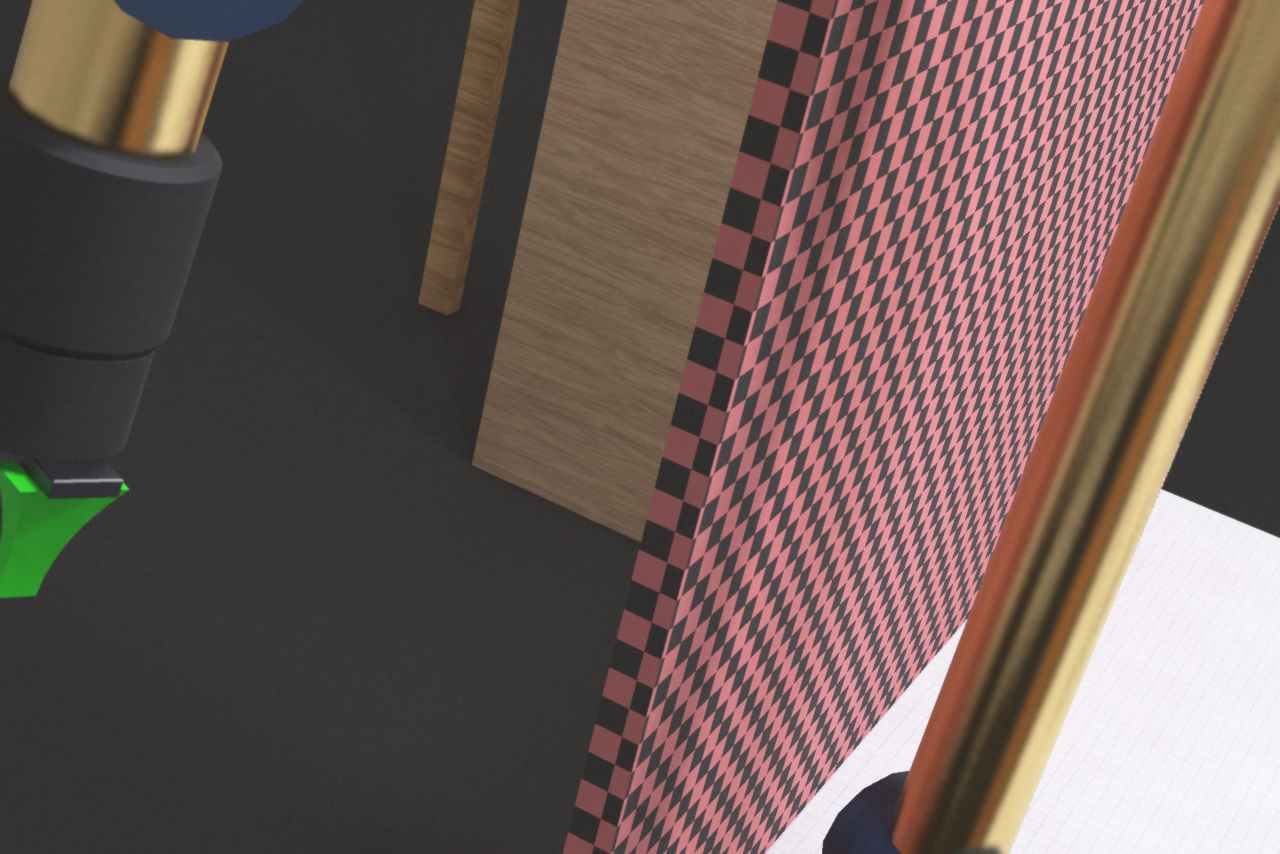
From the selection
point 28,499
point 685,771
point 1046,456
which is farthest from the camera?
point 685,771

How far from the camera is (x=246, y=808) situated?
2121 millimetres

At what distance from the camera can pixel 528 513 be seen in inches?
108.34

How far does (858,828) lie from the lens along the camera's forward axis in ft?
3.042

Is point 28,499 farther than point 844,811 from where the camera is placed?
No

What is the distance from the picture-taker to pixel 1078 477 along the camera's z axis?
2.702 ft

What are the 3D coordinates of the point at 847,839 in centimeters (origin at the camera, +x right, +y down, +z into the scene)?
(8.9, 17.6, 93.0)

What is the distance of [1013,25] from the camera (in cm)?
93.5

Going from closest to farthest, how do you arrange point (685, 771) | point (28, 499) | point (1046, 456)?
point (28, 499) < point (1046, 456) < point (685, 771)

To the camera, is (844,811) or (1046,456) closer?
(1046,456)

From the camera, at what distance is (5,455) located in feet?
8.541

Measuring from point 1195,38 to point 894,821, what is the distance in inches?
13.73

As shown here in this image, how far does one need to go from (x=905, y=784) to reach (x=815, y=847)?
254mm

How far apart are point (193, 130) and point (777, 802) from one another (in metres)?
0.633

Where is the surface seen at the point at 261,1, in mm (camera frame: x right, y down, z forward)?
(-96, -108, 552)

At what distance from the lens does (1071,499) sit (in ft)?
2.714

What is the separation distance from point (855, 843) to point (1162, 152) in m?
0.325

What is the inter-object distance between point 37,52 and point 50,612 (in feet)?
6.117

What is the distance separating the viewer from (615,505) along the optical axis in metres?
2.740

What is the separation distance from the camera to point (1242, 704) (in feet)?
4.549

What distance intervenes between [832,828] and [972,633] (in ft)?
0.406

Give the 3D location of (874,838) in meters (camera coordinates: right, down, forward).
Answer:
(0.099, 0.174, 0.920)
